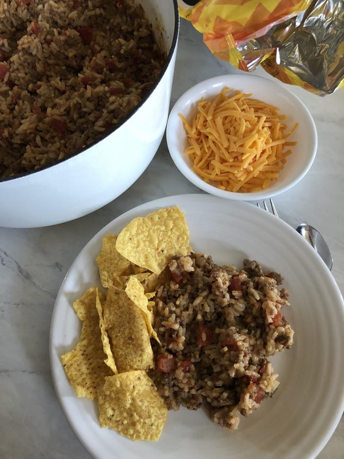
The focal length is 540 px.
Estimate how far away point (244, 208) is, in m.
0.50
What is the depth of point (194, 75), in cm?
58.2
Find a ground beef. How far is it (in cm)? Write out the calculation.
Location: (218, 337)
Endpoints: (215, 421), (221, 266)
Apparent size = √((221 - 215)² + (421 - 266)²) = 155 px
True size ≈ 13.3 cm
Distance = focal length × true size / apparent size = 540 × 13.3 / 155 = 46.3 cm
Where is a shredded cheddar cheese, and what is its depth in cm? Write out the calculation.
Location: (237, 142)
Endpoints: (179, 116), (285, 160)
Apparent size = √((285 - 179)² + (160 - 116)²) = 115 px
True size ≈ 10.8 cm
Distance = focal length × true size / apparent size = 540 × 10.8 / 115 = 50.7 cm
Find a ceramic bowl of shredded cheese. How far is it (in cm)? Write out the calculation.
Location: (242, 137)
Endpoints: (168, 126), (315, 148)
Apparent size = √((315 - 168)² + (148 - 126)²) = 149 px
True size ≈ 14.1 cm
Distance = focal length × true size / apparent size = 540 × 14.1 / 149 = 51.1 cm
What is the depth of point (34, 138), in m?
0.46
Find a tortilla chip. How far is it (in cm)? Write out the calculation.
Location: (87, 350)
Endpoints: (85, 396), (90, 288)
Apparent size = √((90 - 85)² + (396 - 288)²) = 108 px
True size ≈ 9.2 cm
Distance = focal length × true size / apparent size = 540 × 9.2 / 108 = 46.0 cm
